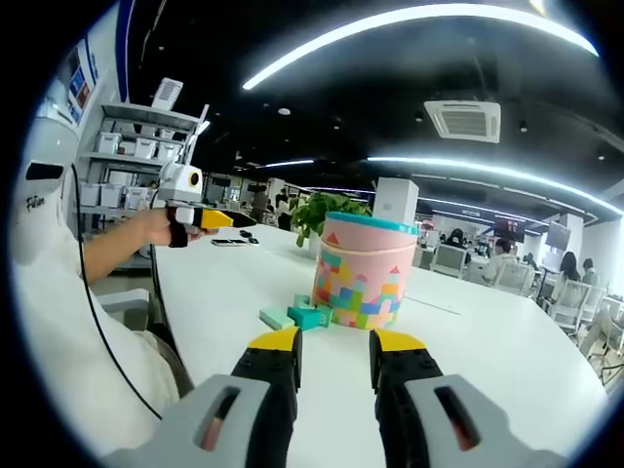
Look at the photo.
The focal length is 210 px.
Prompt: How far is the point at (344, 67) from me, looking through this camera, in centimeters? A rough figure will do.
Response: About 180 cm

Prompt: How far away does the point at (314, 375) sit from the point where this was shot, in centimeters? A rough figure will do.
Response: About 21 cm

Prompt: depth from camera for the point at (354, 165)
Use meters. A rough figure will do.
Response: About 5.03 m

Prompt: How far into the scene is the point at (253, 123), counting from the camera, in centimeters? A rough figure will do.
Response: About 359 cm

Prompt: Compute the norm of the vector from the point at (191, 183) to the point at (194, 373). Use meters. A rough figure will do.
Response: About 0.29 m

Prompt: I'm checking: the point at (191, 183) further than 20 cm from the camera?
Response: Yes

